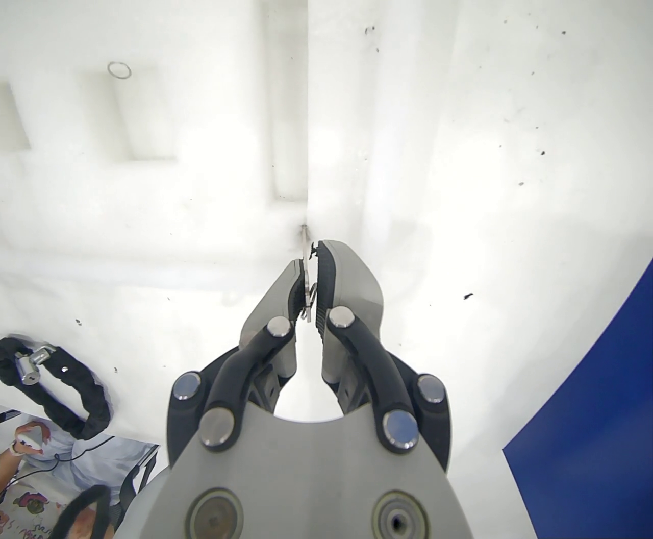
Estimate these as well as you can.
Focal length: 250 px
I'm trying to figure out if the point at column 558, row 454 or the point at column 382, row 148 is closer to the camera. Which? The point at column 382, row 148.
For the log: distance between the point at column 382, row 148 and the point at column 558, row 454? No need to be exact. 17 inches.
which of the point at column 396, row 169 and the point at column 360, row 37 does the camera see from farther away The point at column 396, row 169.
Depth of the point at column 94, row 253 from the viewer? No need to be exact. 8 inches.
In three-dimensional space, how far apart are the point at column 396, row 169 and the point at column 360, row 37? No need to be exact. 3 inches.
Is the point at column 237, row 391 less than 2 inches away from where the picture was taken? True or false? False.
